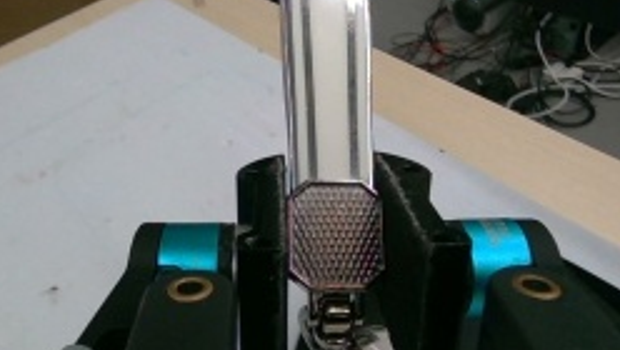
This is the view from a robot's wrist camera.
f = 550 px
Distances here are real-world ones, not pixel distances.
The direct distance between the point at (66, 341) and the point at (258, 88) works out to 241 mm.
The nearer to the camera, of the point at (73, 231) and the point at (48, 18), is the point at (73, 231).
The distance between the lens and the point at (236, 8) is 585 mm.
